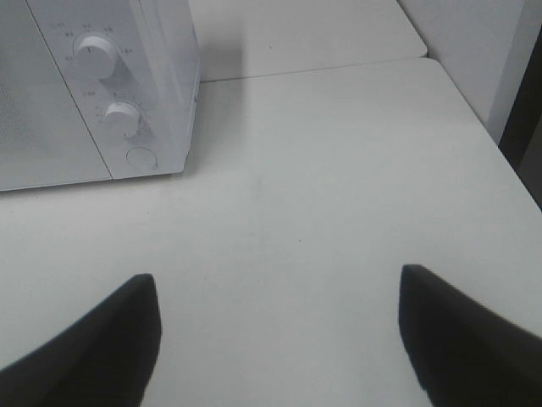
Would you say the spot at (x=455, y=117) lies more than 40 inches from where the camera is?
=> Nope
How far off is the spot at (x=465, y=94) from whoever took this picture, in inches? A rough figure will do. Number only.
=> 24
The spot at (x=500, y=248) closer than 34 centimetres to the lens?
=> Nope
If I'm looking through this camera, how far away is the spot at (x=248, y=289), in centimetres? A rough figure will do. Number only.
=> 43
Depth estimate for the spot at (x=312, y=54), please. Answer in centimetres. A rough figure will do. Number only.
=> 77
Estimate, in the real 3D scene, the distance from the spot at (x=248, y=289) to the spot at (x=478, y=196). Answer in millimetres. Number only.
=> 295
